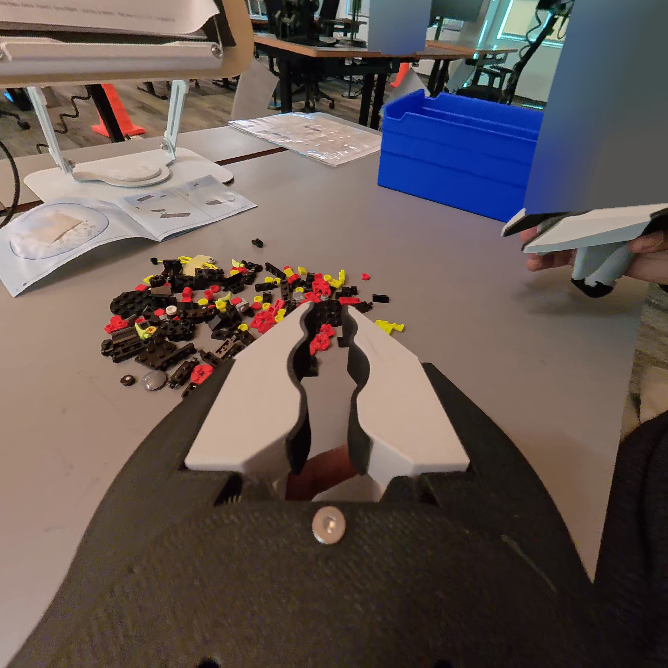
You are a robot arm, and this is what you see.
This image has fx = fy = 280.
**Question:** How far back from the lens is point (313, 432)? Use metres.
**Answer:** 0.187 m

**Question:** Based on this photo, what's the distance between the table seen at (470, 361) and point (108, 215)? Use metres.
**Answer:** 0.396 m

**Question:** Depth to the table seen at (470, 361), please. Use metres.
**Answer:** 0.238 m

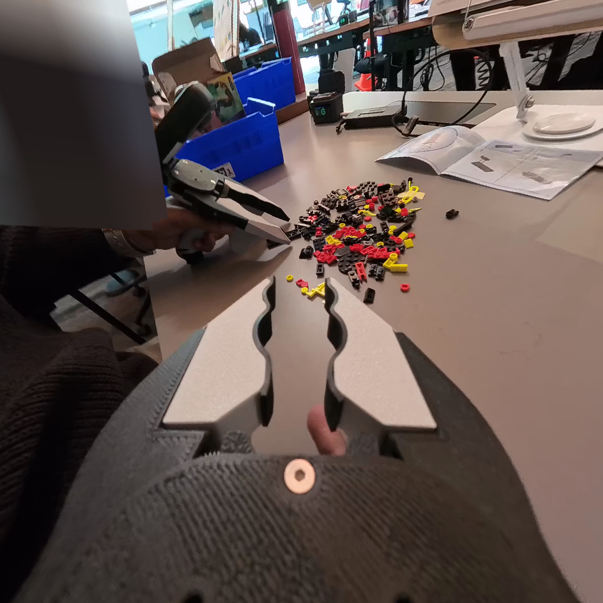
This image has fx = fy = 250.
**Question:** How far back from the lens is the open instruction booklet seen at (496, 160)? Use metres.
**Answer:** 0.344 m

**Question:** Based on this photo, what's the distance between point (200, 412) and the open instruction booklet seen at (496, 160)? Use metres.
**Answer:** 0.459 m

**Question:** Depth to point (395, 203), please. Use metres.
**Answer:** 0.332 m

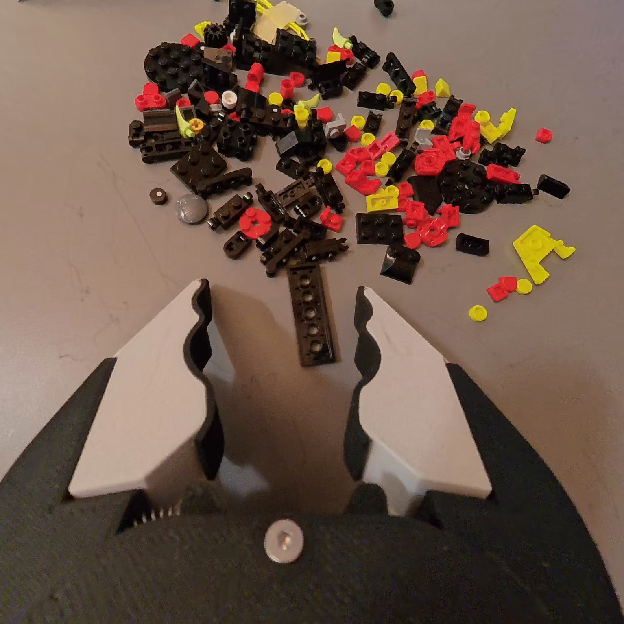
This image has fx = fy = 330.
**Question:** How far back from the lens is the long black plate seen at (311, 314)? Use metres.
**Answer:** 0.156 m

**Question:** Based on this photo, what's the distance between the silver screw seen at (282, 540) and the long black plate seen at (311, 314)? Use metres.
**Answer:** 0.110 m

**Question:** Depth to the tabletop seen at (26, 223), please. Use metres.
**Answer:** 0.146 m

